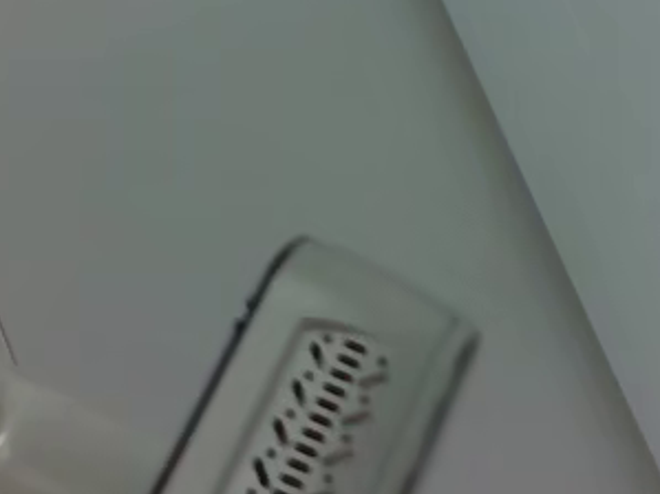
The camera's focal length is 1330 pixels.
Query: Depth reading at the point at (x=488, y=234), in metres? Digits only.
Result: 0.863
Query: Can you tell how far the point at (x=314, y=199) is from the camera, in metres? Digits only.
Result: 0.851
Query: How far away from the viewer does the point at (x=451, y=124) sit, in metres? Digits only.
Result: 0.867
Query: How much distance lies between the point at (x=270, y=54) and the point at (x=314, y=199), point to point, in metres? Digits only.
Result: 0.099
